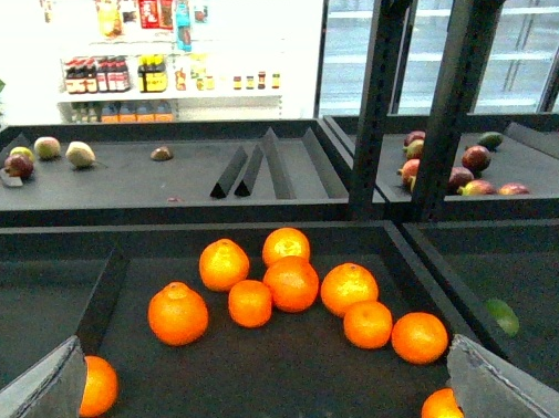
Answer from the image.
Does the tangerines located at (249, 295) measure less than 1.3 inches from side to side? no
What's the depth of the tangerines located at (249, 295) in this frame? 72.9 centimeters
